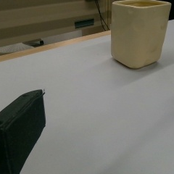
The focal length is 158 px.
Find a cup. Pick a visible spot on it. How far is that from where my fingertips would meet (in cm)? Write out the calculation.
Where the fingertips would meet: pixel (110, 97), depth ≈ 11.4 cm
Cup: pixel (139, 32), depth ≈ 25.6 cm
Ahead = object depth - fingertip depth = 25.6 - 11.4 = 14.2 cm
Right of the fingertips ≈ 5.9 cm
Down from the fingertips ≈ -9.7 cm
Straight-line distance = sqrt(ahead^2 + right^2 + down^2) = sqrt(14.2^2 + 5.9^2 + (-9.7)^2) = 18.2 cm
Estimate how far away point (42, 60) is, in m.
0.348
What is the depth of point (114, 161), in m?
0.158
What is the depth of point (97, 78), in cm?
28.4
